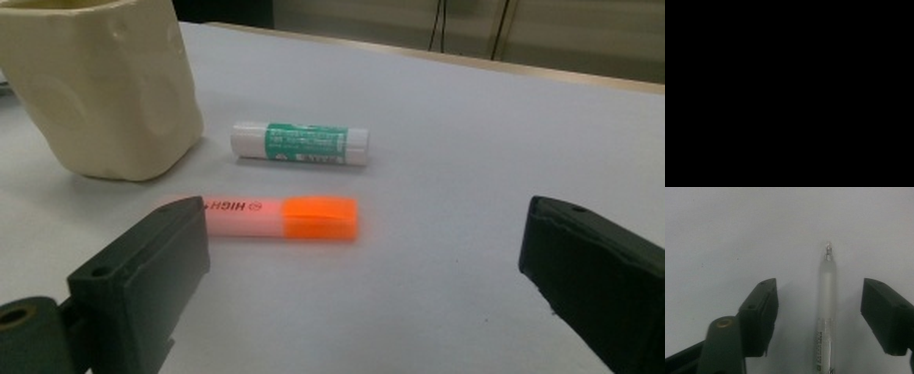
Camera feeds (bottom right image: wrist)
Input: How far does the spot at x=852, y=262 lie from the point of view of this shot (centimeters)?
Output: Close to 12.3 cm.
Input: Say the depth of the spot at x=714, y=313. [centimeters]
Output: The spot at x=714, y=313 sits about 11.9 cm away.
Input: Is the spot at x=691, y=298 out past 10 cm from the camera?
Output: yep
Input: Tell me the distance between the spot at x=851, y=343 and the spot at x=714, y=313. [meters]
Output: The distance is about 0.095 m.
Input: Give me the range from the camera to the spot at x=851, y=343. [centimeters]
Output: Approximately 11.1 cm.
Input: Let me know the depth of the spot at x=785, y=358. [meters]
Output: 0.111 m, roughly.
